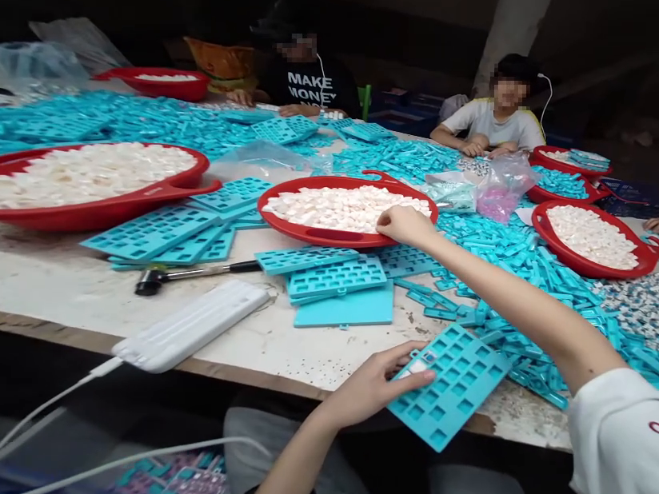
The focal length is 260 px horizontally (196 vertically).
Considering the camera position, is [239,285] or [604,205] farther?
[604,205]

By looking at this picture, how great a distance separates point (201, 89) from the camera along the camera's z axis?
133.0 cm

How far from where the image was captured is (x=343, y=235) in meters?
0.449

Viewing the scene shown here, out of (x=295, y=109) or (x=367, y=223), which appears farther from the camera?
(x=295, y=109)

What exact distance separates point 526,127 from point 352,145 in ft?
2.637

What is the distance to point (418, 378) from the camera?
0.288m

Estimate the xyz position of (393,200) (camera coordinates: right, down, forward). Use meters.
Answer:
(0.126, -0.133, 0.545)

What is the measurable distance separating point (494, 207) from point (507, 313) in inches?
18.05

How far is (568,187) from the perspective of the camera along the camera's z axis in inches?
22.43

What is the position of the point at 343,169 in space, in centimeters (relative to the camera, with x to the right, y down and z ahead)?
(3.7, -32.1, 83.9)

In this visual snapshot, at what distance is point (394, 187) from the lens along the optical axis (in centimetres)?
56.8

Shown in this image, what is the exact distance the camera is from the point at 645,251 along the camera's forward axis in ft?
1.141

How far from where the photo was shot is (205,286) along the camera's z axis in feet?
1.756

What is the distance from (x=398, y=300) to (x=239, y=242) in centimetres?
34.4

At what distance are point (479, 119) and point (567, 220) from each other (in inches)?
36.39

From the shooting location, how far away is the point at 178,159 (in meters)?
0.693

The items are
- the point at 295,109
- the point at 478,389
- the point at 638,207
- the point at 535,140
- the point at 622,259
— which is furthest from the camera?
the point at 295,109

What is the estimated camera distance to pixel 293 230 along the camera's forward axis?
1.558 ft

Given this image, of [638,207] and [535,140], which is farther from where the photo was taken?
[535,140]

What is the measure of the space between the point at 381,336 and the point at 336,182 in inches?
16.86

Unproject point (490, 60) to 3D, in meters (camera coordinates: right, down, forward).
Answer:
(1.184, -2.023, 1.616)

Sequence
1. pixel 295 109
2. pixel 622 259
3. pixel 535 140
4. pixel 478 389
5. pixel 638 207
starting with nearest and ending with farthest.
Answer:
pixel 478 389 < pixel 622 259 < pixel 638 207 < pixel 535 140 < pixel 295 109

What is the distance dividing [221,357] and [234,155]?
2.392 ft
